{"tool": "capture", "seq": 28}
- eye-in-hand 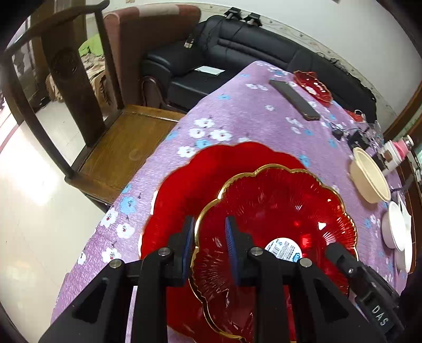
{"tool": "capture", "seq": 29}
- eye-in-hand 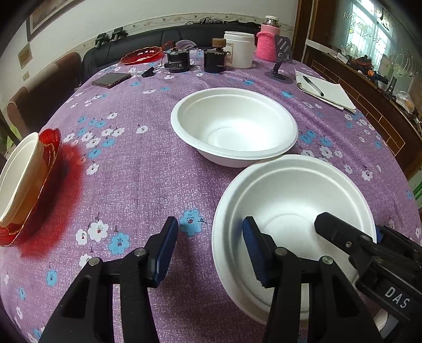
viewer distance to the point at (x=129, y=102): 25.5 centimetres
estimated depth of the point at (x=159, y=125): 21.5 centimetres
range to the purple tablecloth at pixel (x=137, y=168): 17.0 centimetres
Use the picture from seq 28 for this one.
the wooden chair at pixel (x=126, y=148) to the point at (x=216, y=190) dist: 48.8 centimetres
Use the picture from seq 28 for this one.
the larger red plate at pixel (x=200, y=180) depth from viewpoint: 14.0 centimetres
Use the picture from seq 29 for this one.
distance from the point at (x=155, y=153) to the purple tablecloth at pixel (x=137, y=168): 2.8 centimetres
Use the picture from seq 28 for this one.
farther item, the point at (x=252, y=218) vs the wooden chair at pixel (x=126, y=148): The wooden chair at pixel (x=126, y=148)
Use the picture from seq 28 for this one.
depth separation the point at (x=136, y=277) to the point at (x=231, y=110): 18.5 centimetres
